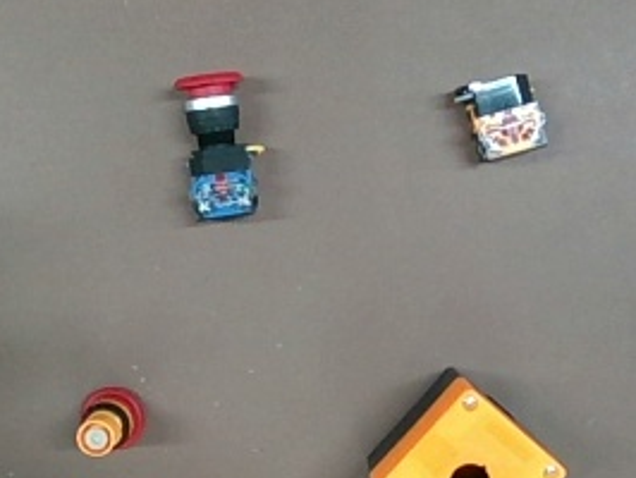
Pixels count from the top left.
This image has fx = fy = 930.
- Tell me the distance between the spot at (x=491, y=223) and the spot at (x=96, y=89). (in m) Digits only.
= 0.237
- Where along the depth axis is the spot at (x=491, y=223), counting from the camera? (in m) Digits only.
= 0.538
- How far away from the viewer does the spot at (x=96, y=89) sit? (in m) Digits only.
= 0.531
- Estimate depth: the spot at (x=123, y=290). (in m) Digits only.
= 0.538
